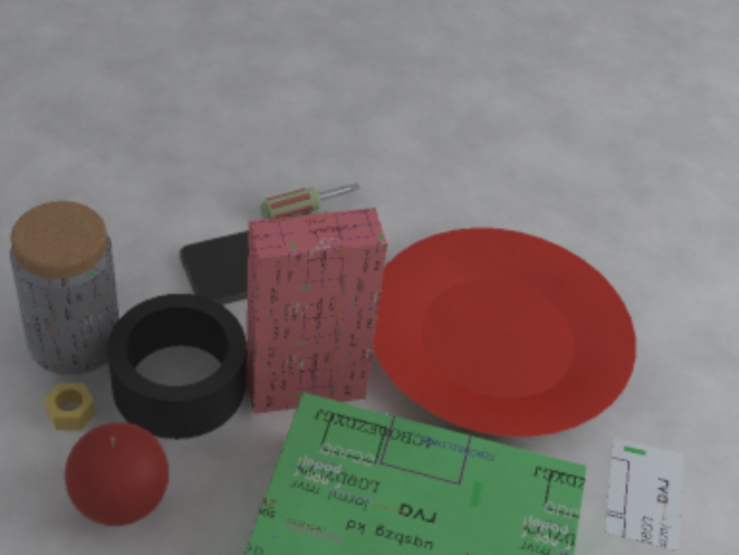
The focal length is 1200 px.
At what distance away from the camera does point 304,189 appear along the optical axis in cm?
106.1

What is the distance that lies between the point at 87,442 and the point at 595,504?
372 mm

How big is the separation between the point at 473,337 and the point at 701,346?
0.192 metres

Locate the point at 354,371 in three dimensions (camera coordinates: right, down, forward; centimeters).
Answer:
(-1.2, 7.1, 90.7)

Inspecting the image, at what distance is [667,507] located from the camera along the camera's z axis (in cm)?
89.5

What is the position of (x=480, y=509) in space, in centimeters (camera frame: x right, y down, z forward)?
(7.5, 15.6, 81.0)

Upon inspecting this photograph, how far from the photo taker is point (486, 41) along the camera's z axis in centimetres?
126.5

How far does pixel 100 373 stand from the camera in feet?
3.057

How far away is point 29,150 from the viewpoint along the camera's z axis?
1094 millimetres

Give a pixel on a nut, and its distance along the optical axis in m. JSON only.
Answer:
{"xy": [70, 396], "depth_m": 0.905}

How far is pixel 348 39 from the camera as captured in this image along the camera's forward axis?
124.7 centimetres

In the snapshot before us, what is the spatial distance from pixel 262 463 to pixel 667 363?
0.344 metres

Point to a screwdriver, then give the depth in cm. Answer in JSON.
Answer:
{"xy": [300, 202], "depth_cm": 105.2}

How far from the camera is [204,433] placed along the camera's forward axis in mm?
901

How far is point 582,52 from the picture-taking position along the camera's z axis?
126.5 centimetres
